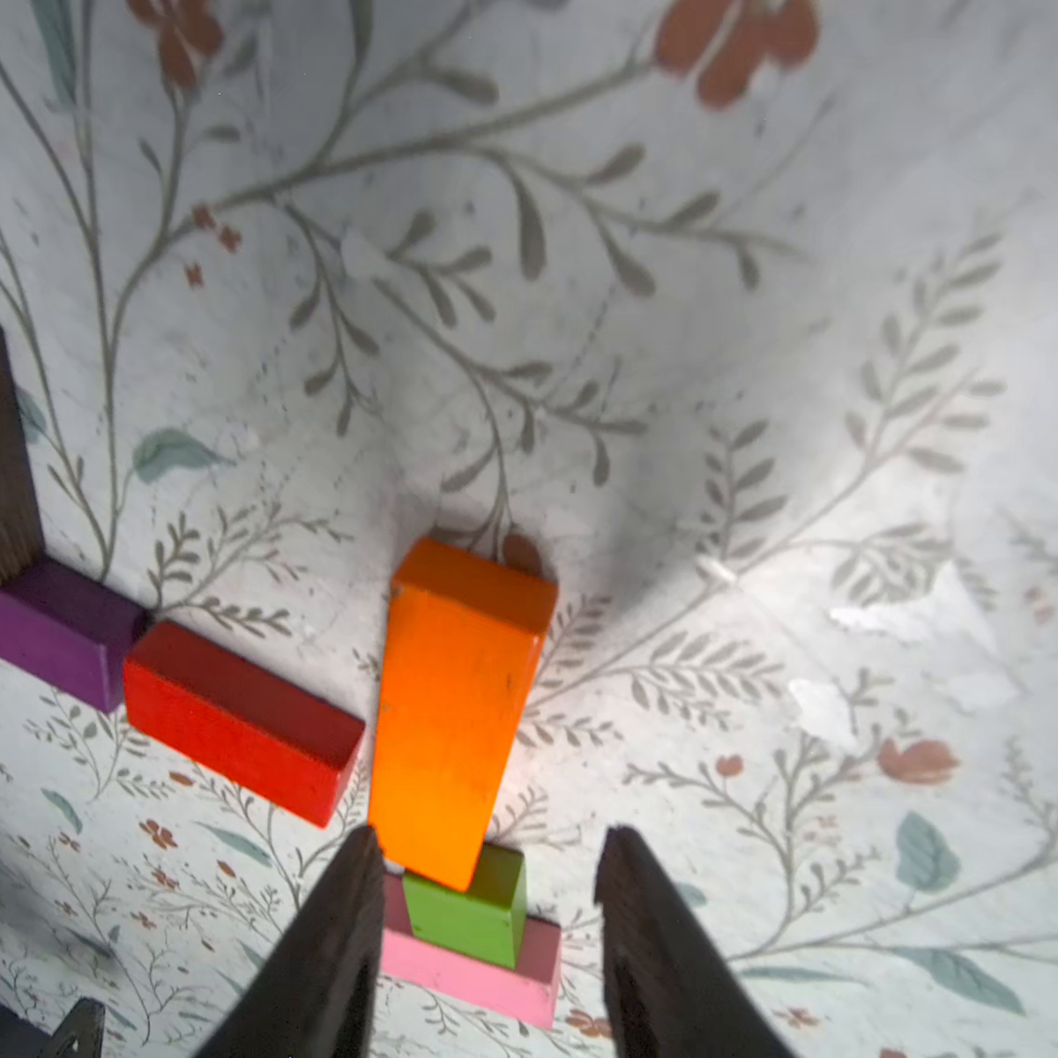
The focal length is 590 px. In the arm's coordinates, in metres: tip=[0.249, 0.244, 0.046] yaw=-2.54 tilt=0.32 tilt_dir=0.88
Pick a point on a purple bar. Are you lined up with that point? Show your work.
Purple bar: at (53, 622)
Going straight down, the gripper lands at: (561, 680)
Error right in the image: about -0.124 m
Error up in the image: about -0.004 m
Image right, in the arm's axes = (cos(yaw), sin(yaw)) = (cos(-2.54), sin(-2.54)) = (-0.824, -0.566)
Image up, in the arm's axes = (-sin(yaw), cos(yaw)) = (0.566, -0.824)
Move = error right * image right + error up * image up = -0.124 * (-0.824, -0.566) + (-0.004) * (0.566, -0.824) = (0.100, 0.073) m
New position = tip + move = (0.249, 0.244) + (0.100, 0.073) = (0.349, 0.317) m
Distance to move = sqrt(0.100^2 + 0.073^2) = 0.124 m
Lined up (within 0.02 m)? 0.124 >= 0.02, so no
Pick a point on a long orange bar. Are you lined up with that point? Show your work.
Long orange bar: at (470, 611)
Going straight down, the gripper lands at: (561, 680)
Error right in the image: about -0.015 m
Error up in the image: about 0.025 m
Image right, in the arm's axes = (cos(yaw), sin(yaw)) = (cos(-2.54), sin(-2.54)) = (-0.824, -0.566)
Image up, in the arm's axes = (-sin(yaw), cos(yaw)) = (0.566, -0.824)
Move = error right * image right + error up * image up = -0.015 * (-0.824, -0.566) + 0.025 * (0.566, -0.824) = (0.027, -0.012) m
New position = tip + move = (0.249, 0.244) + (0.027, -0.012) = (0.276, 0.232) m
Distance to move = sqrt(0.027^2 + (-0.012)^2) = 0.030 m
Lined up (within 0.02 m)? 0.030 >= 0.02, so no
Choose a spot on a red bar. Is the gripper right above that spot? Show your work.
Red bar: at (205, 703)
Going straight down, the gripper lands at: (561, 680)
Error right in the image: about -0.084 m
Error up in the image: about -0.019 m
Image right, in the arm's axes = (cos(yaw), sin(yaw)) = (cos(-2.54), sin(-2.54)) = (-0.824, -0.566)
Image up, in the arm's axes = (-sin(yaw), cos(yaw)) = (0.566, -0.824)
Move = error right * image right + error up * image up = -0.084 * (-0.824, -0.566) + (-0.019) * (0.566, -0.824) = (0.058, 0.063) m
New position = tip + move = (0.249, 0.244) + (0.058, 0.063) = (0.307, 0.307) m
Distance to move = sqrt(0.058^2 + 0.063^2) = 0.086 m
Lined up (within 0.02 m)? 0.086 >= 0.02, so no
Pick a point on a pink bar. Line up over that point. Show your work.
Pink bar: at (517, 994)
Going straight down, the gripper lands at: (561, 680)
Error right in the image: about -0.004 m
Error up in the image: about -0.106 m
Image right, in the arm's axes = (cos(yaw), sin(yaw)) = (cos(-2.54), sin(-2.54)) = (-0.824, -0.566)
Image up, in the arm's axes = (-sin(yaw), cos(yaw)) = (0.566, -0.824)
Move = error right * image right + error up * image up = -0.004 * (-0.824, -0.566) + (-0.106) * (0.566, -0.824) = (-0.057, 0.090) m
New position = tip + move = (0.249, 0.244) + (-0.057, 0.090) = (0.192, 0.334) m
Distance to move = sqrt((-0.057)^2 + 0.090^2) = 0.107 m
Lined up before moving (within 0.02 m)? 0.107 >= 0.02, so no
